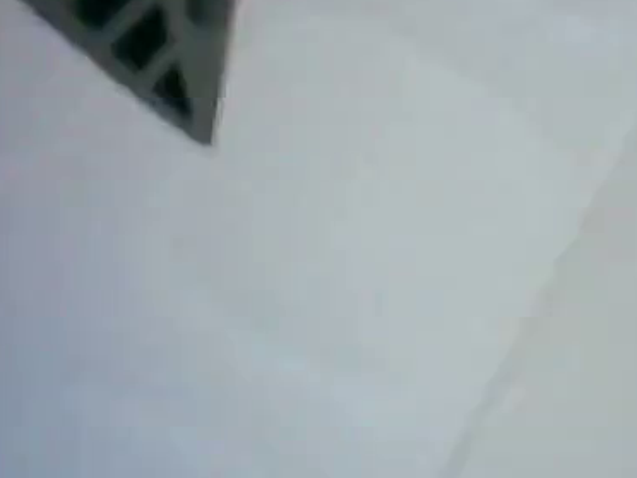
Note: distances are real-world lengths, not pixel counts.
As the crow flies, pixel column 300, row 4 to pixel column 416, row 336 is 0.11 meters.
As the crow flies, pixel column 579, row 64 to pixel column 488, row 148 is 0.04 meters.
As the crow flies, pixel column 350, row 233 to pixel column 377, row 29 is 0.07 meters.
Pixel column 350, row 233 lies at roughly 0.26 meters from the camera.
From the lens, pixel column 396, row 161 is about 0.25 meters away.
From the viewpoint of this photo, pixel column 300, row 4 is 0.25 meters away.
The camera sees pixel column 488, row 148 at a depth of 0.25 meters.
